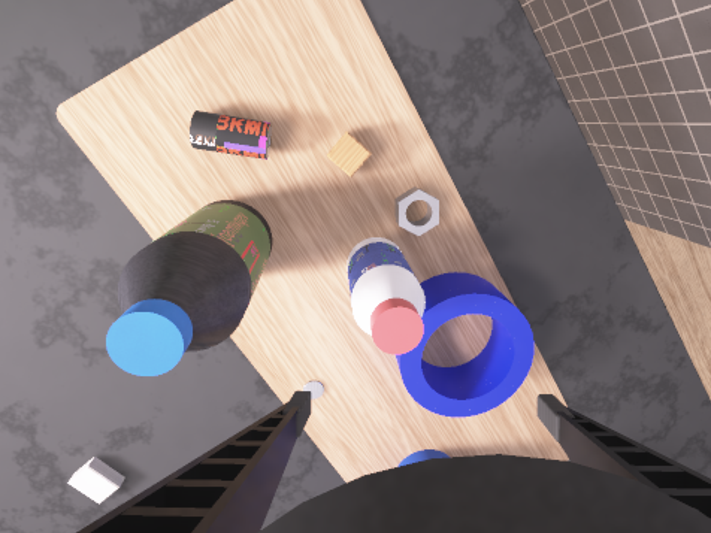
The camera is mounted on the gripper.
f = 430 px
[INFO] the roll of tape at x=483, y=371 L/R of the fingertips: right
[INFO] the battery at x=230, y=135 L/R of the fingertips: left
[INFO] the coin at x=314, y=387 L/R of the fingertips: left
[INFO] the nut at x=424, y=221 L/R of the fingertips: right
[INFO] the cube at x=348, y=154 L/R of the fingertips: left
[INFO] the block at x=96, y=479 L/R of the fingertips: left
